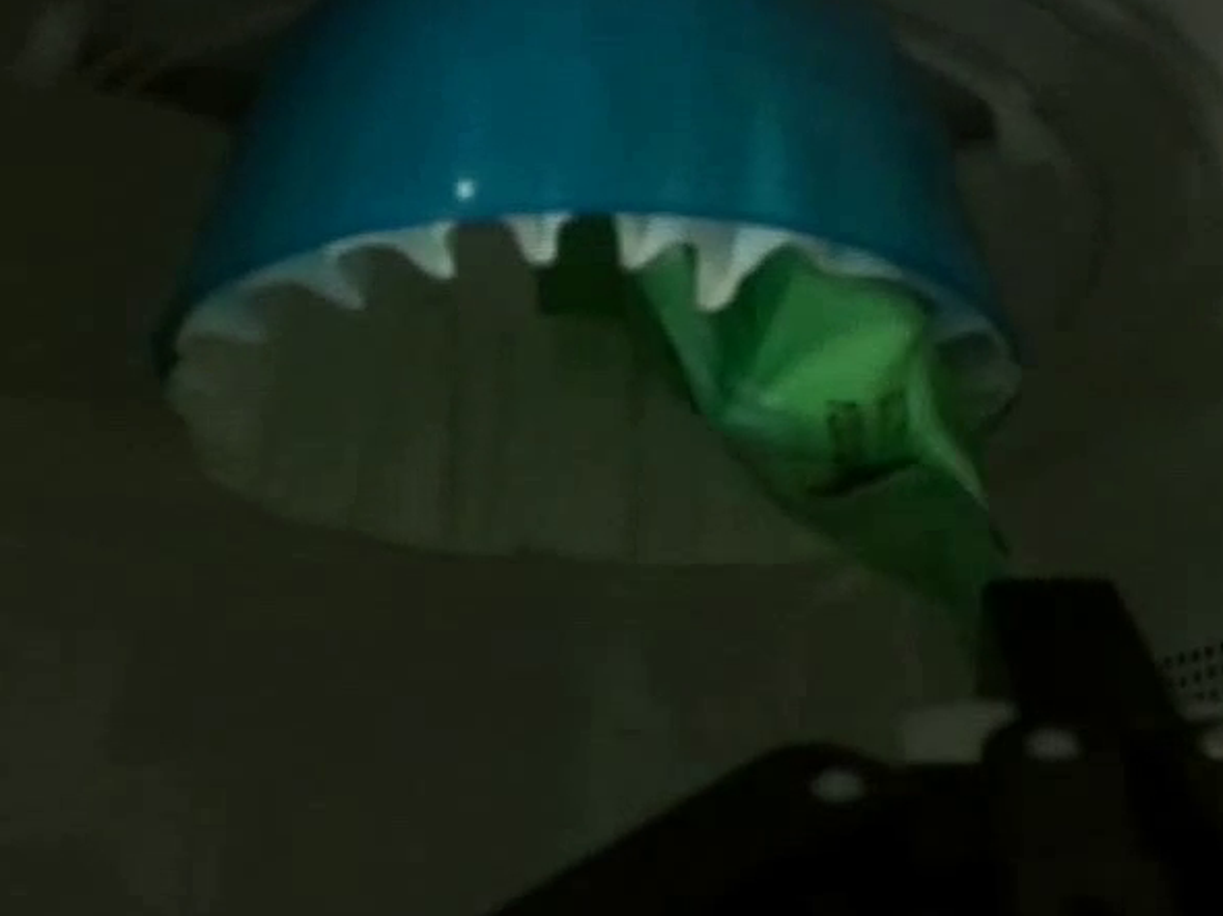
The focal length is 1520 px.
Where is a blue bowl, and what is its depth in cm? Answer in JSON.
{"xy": [550, 71], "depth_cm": 17.9}
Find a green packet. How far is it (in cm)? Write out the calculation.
Location: (807, 365)
Opposite edges: (745, 462), (870, 279)
Size in pixels = √((870 − 745)² + (462 − 279)²) = 222 px
Physical size ≈ 2.7 cm
Distance = focal length × physical size / size in pixels = 1520 × 2.7 / 222 = 18.5 cm
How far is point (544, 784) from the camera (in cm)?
39.6
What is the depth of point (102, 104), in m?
0.24
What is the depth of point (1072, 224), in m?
0.27
